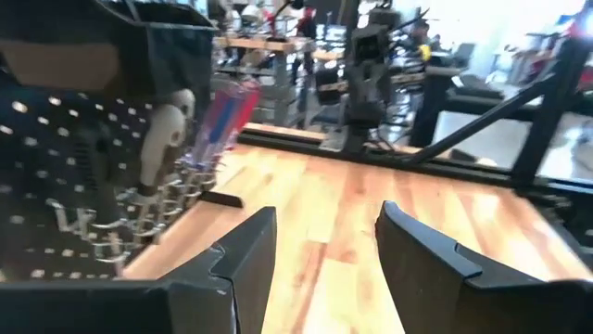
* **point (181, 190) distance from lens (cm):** 36
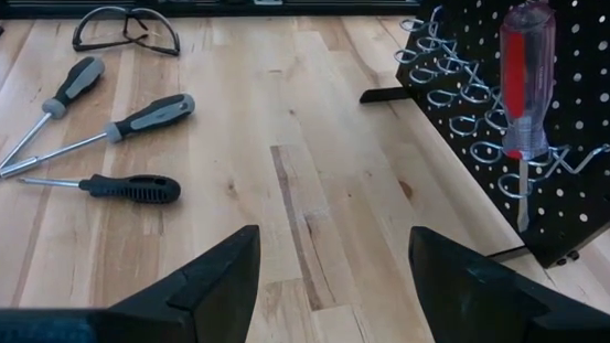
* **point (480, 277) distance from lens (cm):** 7
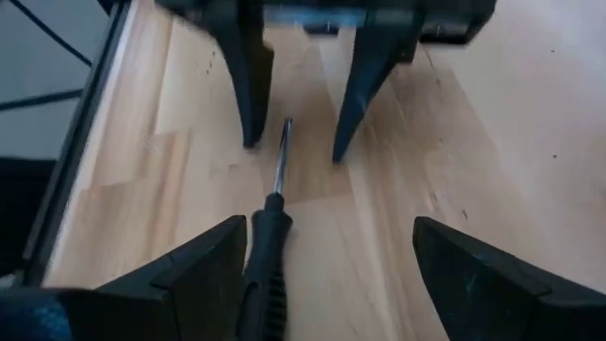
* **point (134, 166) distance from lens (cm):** 22
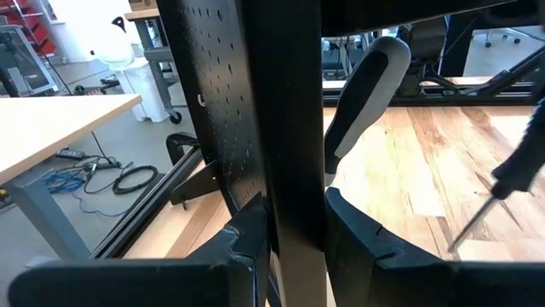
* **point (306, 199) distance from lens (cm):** 9
